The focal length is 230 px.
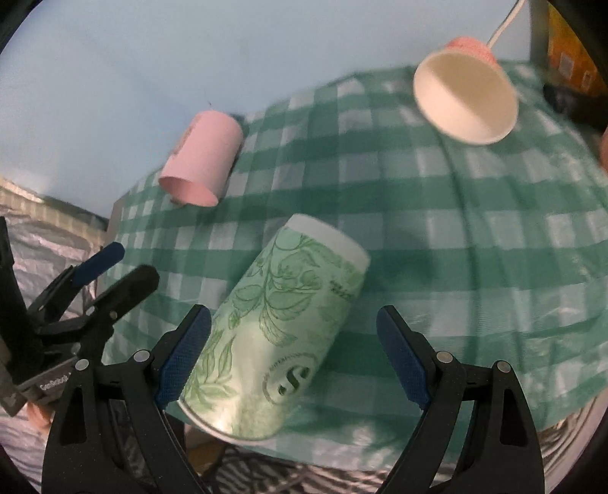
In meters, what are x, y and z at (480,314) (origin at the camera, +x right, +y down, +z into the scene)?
(0.127, 0.046, 0.118)

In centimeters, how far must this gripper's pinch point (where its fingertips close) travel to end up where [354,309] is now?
5.4

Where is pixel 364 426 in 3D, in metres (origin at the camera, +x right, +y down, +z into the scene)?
(0.052, 0.132, 0.129)

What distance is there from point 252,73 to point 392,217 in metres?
0.24

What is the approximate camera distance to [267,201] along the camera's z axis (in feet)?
0.74

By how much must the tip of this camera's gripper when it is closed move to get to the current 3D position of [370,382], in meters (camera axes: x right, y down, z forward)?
(0.053, 0.060, 0.010)

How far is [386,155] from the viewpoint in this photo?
0.18 meters

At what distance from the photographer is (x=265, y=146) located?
25.0 centimetres

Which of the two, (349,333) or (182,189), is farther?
(182,189)

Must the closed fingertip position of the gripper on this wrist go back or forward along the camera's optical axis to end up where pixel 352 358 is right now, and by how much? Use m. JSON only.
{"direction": "forward", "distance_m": 0.022}

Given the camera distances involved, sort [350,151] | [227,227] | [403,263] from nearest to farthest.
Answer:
[403,263], [350,151], [227,227]

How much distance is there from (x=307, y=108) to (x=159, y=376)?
28.0cm

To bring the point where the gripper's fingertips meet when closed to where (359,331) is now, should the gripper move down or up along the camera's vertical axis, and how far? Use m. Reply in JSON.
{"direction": "down", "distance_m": 0.024}

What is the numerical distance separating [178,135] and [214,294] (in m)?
0.27

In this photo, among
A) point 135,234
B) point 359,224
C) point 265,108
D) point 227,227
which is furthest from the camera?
point 135,234

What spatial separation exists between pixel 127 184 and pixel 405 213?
1.753ft

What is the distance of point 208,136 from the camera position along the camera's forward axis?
214mm

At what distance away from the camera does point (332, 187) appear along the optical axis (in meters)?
0.20

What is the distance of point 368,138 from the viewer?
195 millimetres

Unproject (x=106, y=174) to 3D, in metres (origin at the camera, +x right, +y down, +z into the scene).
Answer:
(-0.406, -0.157, 0.367)

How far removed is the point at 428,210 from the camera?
155mm

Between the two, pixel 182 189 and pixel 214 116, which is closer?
pixel 214 116

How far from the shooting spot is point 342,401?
0.14 meters

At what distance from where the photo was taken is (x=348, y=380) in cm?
14.7

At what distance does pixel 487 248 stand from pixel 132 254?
1.525ft

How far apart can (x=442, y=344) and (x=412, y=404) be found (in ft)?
0.16

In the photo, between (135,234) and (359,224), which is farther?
(135,234)
